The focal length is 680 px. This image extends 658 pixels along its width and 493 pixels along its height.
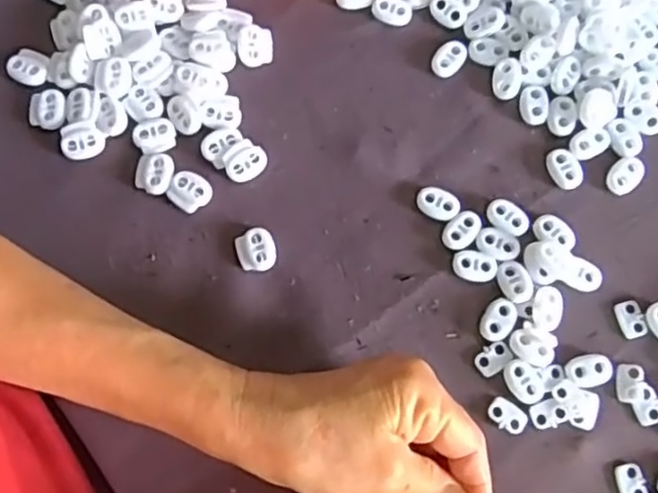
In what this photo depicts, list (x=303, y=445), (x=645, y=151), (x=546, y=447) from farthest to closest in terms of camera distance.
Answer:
(x=645, y=151) → (x=546, y=447) → (x=303, y=445)

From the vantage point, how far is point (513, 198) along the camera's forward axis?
1.178 feet

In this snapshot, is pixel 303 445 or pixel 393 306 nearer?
pixel 303 445

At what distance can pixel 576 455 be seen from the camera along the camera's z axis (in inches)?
12.89

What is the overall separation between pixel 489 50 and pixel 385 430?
22.3 cm

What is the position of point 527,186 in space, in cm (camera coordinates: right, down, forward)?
(10.6, -3.2, 36.2)

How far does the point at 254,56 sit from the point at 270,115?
35 millimetres

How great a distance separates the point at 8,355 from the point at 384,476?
15.7 centimetres

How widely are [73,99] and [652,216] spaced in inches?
12.39

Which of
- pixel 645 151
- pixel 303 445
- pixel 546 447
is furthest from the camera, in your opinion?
pixel 645 151

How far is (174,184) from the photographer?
0.353 m

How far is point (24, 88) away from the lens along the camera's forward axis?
14.56 inches

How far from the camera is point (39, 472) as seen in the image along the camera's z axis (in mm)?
316

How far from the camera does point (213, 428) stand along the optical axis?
26.5 centimetres

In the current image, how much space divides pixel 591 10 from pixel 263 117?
0.190 metres

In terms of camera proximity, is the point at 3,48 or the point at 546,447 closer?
the point at 546,447

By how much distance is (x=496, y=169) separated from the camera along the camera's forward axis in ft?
1.195

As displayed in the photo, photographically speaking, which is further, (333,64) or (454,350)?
(333,64)

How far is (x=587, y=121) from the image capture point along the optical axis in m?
0.366

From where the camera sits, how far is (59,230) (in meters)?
0.356

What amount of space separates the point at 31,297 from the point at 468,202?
0.215 meters

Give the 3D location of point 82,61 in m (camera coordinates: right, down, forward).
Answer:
(-0.133, -0.100, 0.365)

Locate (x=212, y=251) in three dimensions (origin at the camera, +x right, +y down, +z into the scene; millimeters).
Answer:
(-60, 3, 348)
